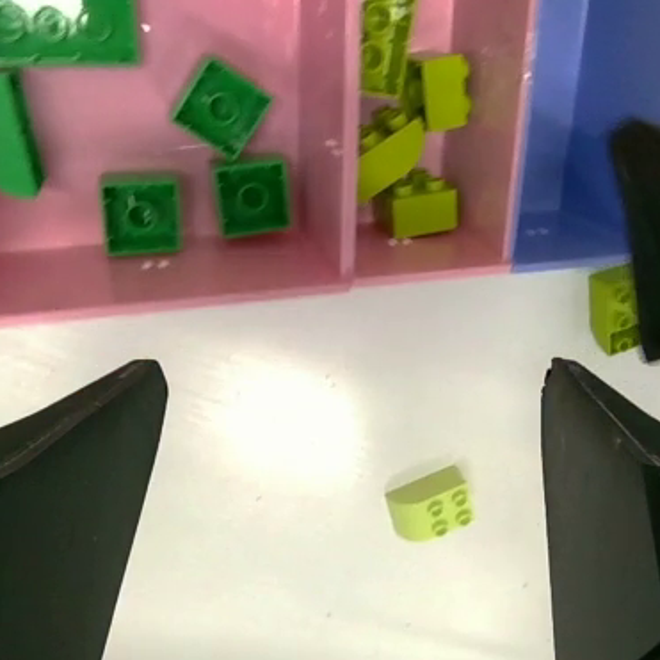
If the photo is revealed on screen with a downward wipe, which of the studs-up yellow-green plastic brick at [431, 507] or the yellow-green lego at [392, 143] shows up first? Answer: the yellow-green lego
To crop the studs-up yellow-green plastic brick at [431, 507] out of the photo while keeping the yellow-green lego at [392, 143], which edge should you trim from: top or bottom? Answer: bottom
